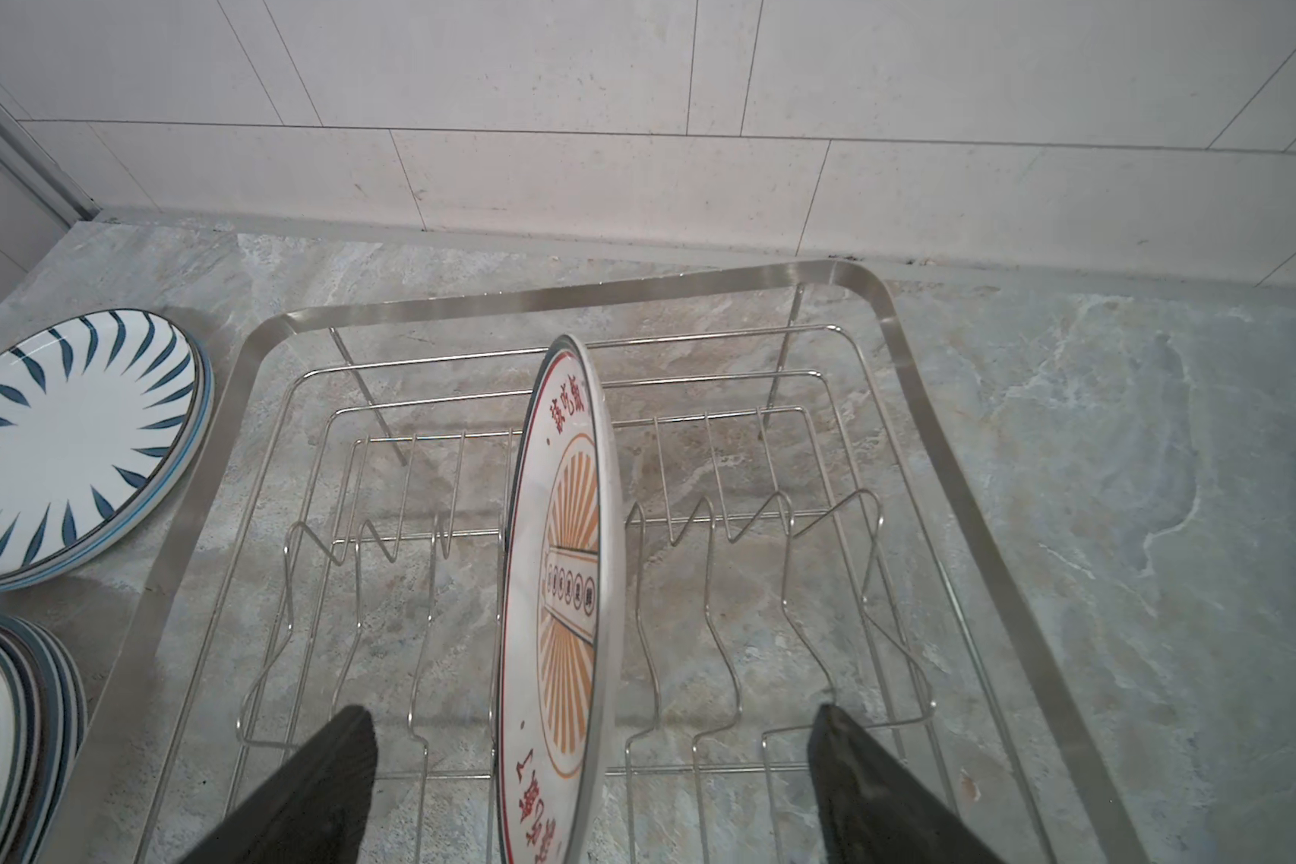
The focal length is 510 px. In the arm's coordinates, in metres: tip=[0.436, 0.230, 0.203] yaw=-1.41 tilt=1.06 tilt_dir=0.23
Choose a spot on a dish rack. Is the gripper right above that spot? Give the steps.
Dish rack: at (794, 599)
Going straight down, the gripper lands at: (589, 753)
Offset right in the image ≈ 0.099 m
Offset up in the image ≈ 0.076 m
Image right, in the arm's axes = (cos(yaw), sin(yaw)) = (cos(-1.41), sin(-1.41)) = (0.160, -0.987)
Image up, in the arm's axes = (-sin(yaw), cos(yaw)) = (0.987, 0.160)
Move = offset right × image right + offset up × image up = 0.099 × (0.160, -0.987) + 0.076 × (0.987, 0.160) = (0.091, -0.086) m
New position = tip + move = (0.436, 0.230) + (0.091, -0.086) = (0.527, 0.144) m
Distance to move = √(0.091² + (-0.086)²) = 0.125 m
Lined up (within 0.02 m)? 0.125 ≥ 0.02, so no
